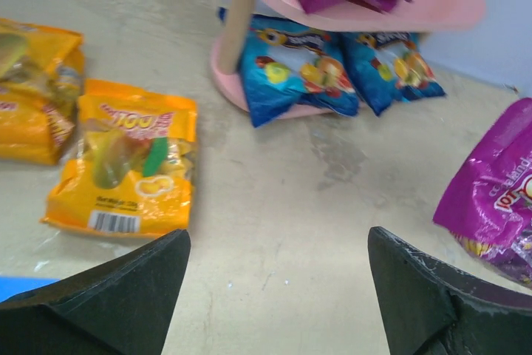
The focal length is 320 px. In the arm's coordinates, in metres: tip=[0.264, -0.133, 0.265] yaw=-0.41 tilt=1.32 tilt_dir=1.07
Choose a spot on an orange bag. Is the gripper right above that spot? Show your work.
Orange bag: pixel (122, 194)
Where the gripper would land: (208, 297)
Gap right in the image: about -0.101 m
Gap up in the image: about 0.082 m
Image right, in the arm's axes = (cos(yaw), sin(yaw)) = (cos(-0.41), sin(-0.41)) = (0.917, -0.399)
Image up, in the arm's axes = (-sin(yaw), cos(yaw)) = (0.399, 0.917)
Move = gap right * image right + gap up * image up = -0.101 * (0.917, -0.399) + 0.082 * (0.399, 0.917) = (-0.060, 0.115) m
Target = tip + move = (0.264, -0.133) + (-0.060, 0.115) = (0.204, -0.018) m
Length of the move = sqrt((-0.060)^2 + 0.115^2) = 0.130 m
Lined up (within 0.02 m)? 0.130 >= 0.02, so no
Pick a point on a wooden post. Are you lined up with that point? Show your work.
Wooden post: pixel (227, 63)
Where the gripper would land: (208, 297)
Gap right in the image: about -0.020 m, ignoring height (the point only appears right of the landing spot because of the viewpoint)
Gap up in the image: about 0.299 m
Image right, in the arm's axes = (cos(yaw), sin(yaw)) = (cos(-0.41), sin(-0.41)) = (0.917, -0.399)
Image up, in the arm's axes = (-sin(yaw), cos(yaw)) = (0.399, 0.917)
Move = gap right * image right + gap up * image up = -0.020 * (0.917, -0.399) + 0.299 * (0.399, 0.917) = (0.101, 0.282) m
Target = tip + move = (0.264, -0.133) + (0.101, 0.282) = (0.365, 0.149) m
Length of the move = sqrt(0.101^2 + 0.282^2) = 0.300 m
Lined up (within 0.02 m)? 0.300 >= 0.02, so no
